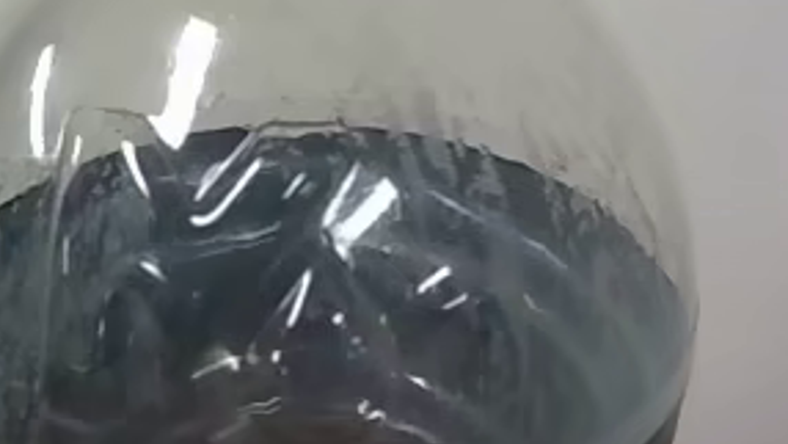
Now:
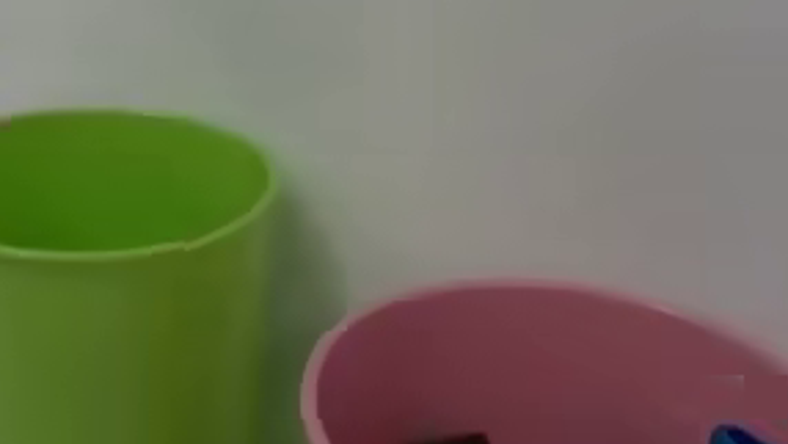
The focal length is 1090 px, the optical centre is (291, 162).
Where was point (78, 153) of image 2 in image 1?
out of view
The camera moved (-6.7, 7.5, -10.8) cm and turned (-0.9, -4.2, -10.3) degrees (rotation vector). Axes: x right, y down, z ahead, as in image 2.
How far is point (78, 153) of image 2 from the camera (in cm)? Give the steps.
Match in image 1: out of view, so can't triangulate
Depth by eye ≈ 53.4 cm
